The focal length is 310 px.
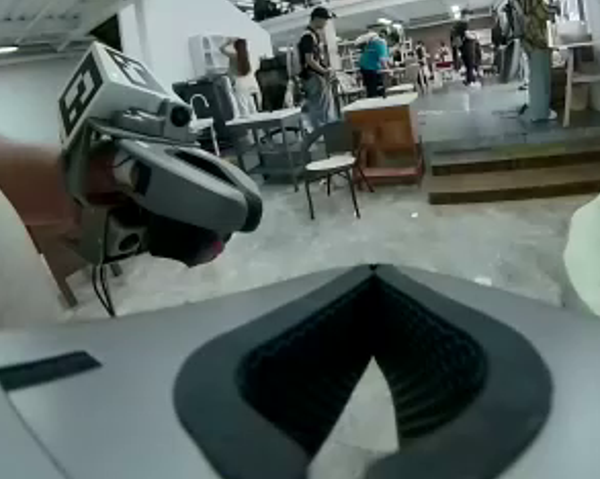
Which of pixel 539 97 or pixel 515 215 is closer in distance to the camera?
pixel 515 215

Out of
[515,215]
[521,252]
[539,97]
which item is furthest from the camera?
[539,97]

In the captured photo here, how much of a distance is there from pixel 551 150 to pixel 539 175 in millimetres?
314

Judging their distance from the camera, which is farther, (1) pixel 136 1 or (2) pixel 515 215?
(1) pixel 136 1

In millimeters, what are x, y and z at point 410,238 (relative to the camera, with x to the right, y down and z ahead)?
(706, 19, 1973)

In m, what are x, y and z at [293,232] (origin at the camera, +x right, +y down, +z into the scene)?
(-0.049, -0.054, 2.496)

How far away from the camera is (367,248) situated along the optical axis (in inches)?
80.34

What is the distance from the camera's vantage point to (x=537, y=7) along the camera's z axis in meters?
1.688

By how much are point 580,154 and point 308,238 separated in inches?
89.85

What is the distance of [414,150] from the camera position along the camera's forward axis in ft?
8.114

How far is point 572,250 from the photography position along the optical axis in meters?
0.963

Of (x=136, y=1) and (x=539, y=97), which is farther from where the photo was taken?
(x=136, y=1)

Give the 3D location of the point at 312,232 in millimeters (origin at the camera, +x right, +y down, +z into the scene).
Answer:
(90, -52, 2426)

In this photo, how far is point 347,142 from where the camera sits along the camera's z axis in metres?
2.546

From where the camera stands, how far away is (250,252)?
2.389 m

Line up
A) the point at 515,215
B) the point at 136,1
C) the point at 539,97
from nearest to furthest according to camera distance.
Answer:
the point at 515,215 < the point at 539,97 < the point at 136,1

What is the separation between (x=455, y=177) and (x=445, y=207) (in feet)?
1.246

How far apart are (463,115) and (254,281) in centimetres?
299.9

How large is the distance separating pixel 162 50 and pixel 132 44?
0.582m

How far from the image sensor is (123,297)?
225.7 centimetres

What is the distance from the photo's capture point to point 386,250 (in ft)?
6.420

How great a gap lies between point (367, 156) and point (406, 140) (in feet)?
1.900

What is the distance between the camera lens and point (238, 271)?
223.2 cm
